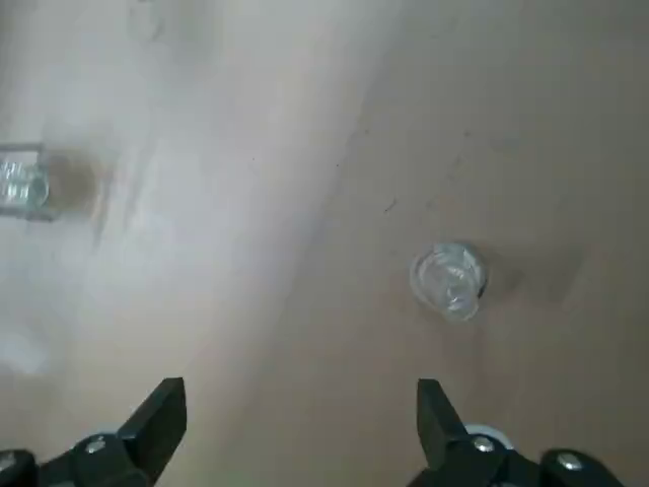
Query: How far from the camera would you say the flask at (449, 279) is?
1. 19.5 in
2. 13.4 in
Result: 1
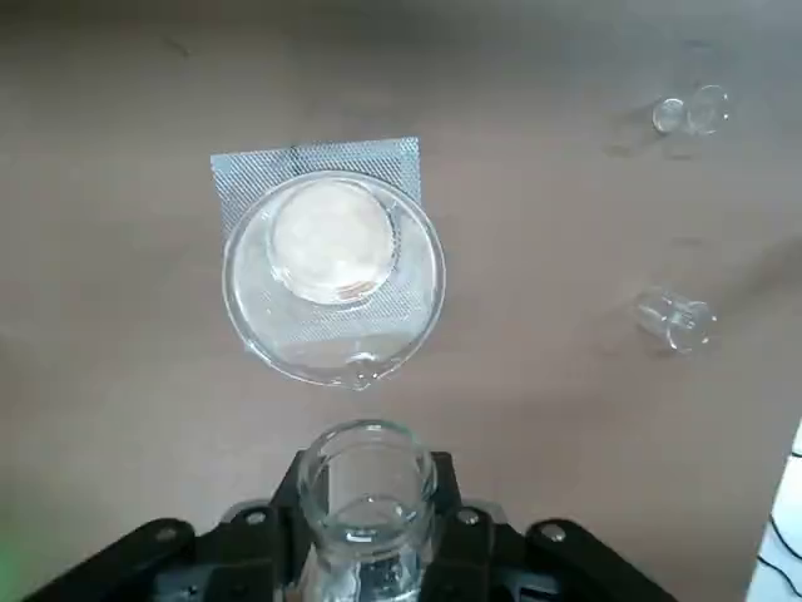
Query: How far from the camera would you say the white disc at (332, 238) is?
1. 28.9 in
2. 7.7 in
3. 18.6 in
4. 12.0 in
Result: 4
